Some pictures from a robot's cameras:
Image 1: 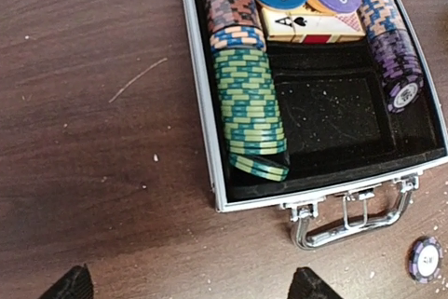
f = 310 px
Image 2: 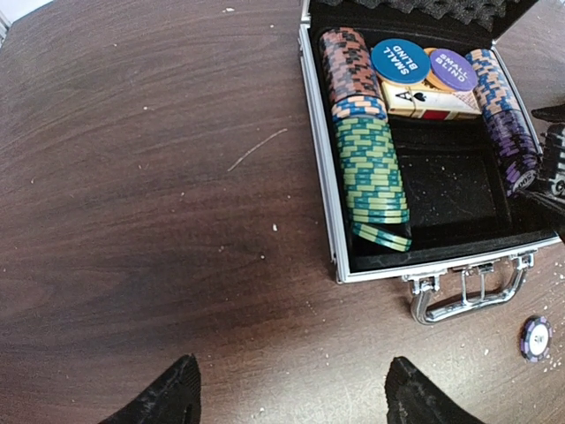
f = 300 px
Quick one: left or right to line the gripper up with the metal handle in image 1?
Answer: Right.
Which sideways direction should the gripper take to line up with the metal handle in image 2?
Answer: Right.
